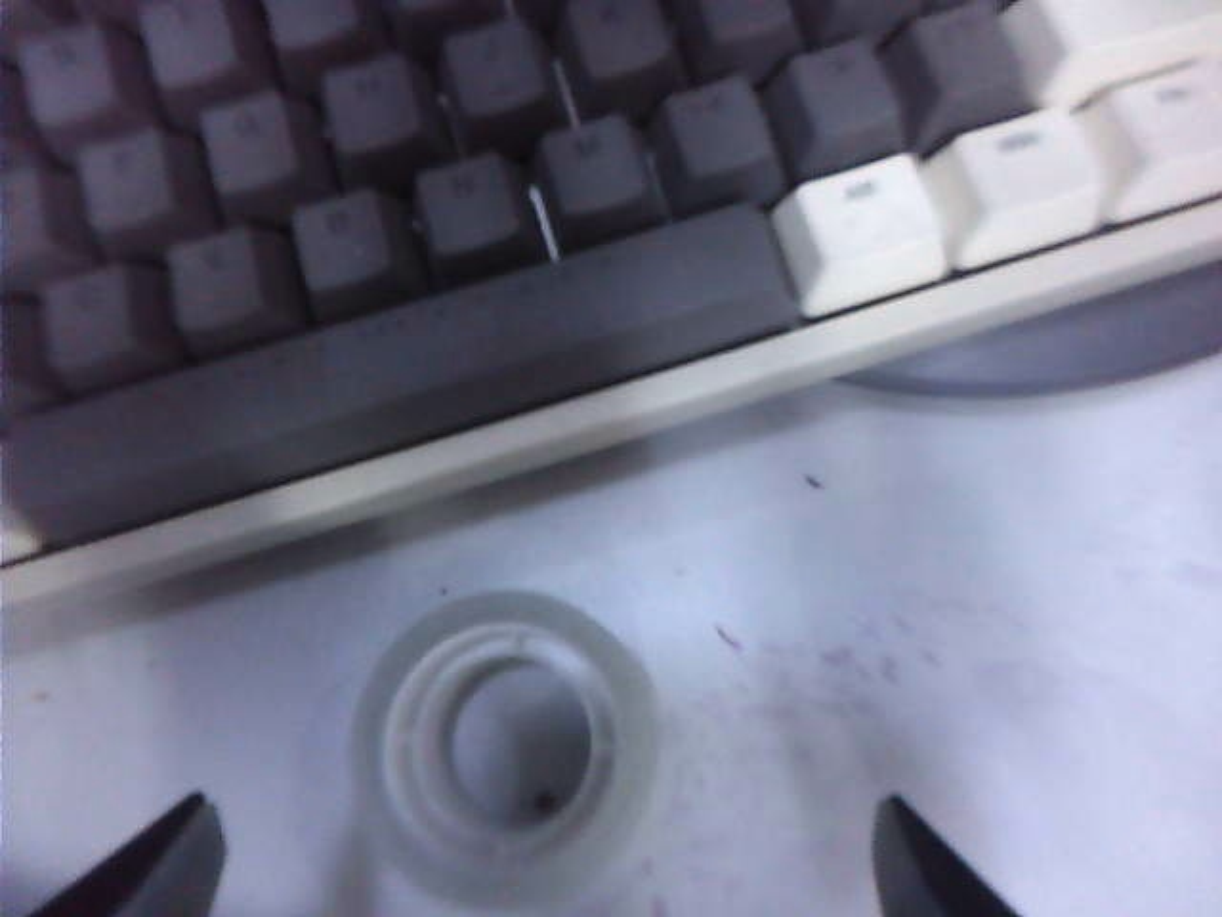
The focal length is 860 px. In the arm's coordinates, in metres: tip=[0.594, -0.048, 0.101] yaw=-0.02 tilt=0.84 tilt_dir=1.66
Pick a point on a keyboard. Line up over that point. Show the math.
Keyboard: at (354, 258)
Where the gripper would land: (598, 793)
Gap right in the picture ≈ -0.032 m
Gap up in the picture ≈ 0.072 m
Picture right, in the arm's axes = (cos(yaw), sin(yaw)) = (cos(-0.02), sin(-0.02)) = (1.000, -0.020)
Picture up, in the arm's axes = (-sin(yaw), cos(yaw)) = (0.020, 1.000)
Move = gap right × picture right + gap up × picture up = -0.032 × (1.000, -0.020) + 0.072 × (0.020, 1.000) = (-0.031, 0.073) m
Target = tip + move = (0.594, -0.048) + (-0.031, 0.073) = (0.563, 0.025) m
Length of the move = √((-0.031)² + 0.073²) = 0.079 m
Already lined up (within 0.02 m)? 0.079 ≥ 0.02, so no
